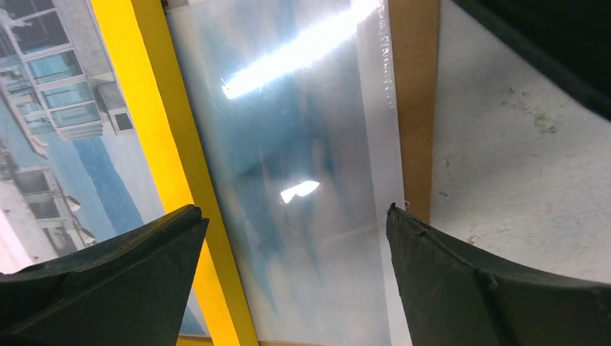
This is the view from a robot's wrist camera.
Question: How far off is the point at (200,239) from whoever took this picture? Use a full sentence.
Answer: The z-distance from the camera to the point at (200,239) is 0.14 metres.

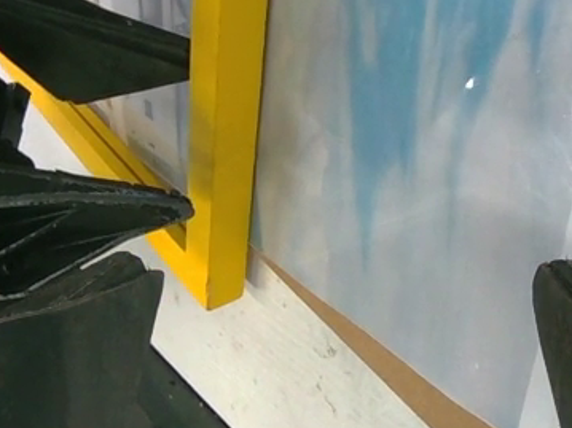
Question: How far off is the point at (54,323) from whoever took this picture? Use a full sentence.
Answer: The z-distance from the camera to the point at (54,323) is 0.11 metres.

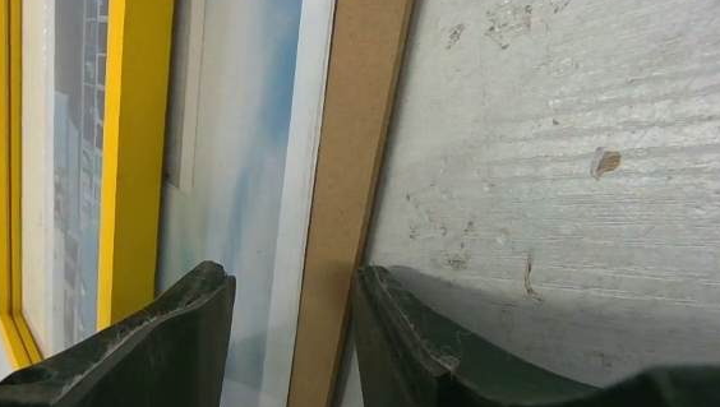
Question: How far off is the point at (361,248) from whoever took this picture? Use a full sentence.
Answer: The z-distance from the camera to the point at (361,248) is 0.15 metres.

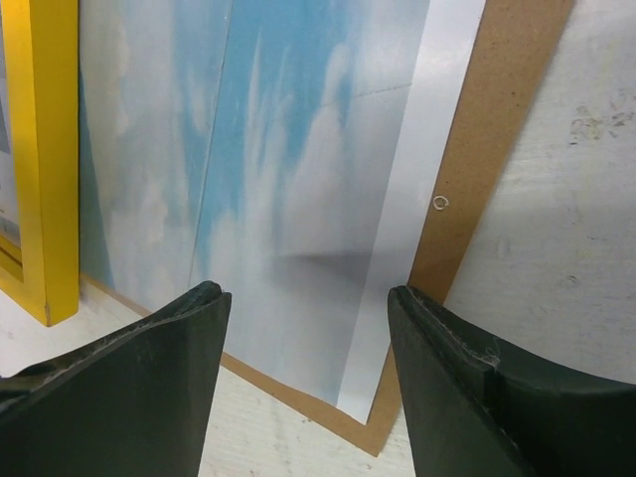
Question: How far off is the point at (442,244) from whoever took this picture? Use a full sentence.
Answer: The z-distance from the camera to the point at (442,244) is 0.14 metres.

